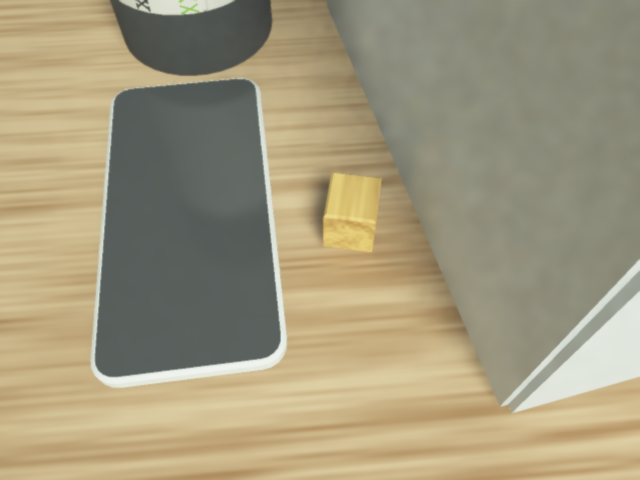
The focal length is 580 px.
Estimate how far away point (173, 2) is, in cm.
28.1
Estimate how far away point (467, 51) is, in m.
0.184
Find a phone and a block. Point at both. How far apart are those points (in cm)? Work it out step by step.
Phone: at (187, 238), depth ≈ 25.7 cm
Block: at (351, 211), depth ≈ 24.3 cm
Offset across the image ≈ 7.3 cm
Depth offset = 25.7 - 24.3 = 1.4 cm
Distance = sqrt(offset across the image^2 + depth offset^2) = sqrt(7.3^2 + 1.4^2) = 7.4 cm
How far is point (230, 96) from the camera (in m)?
0.302
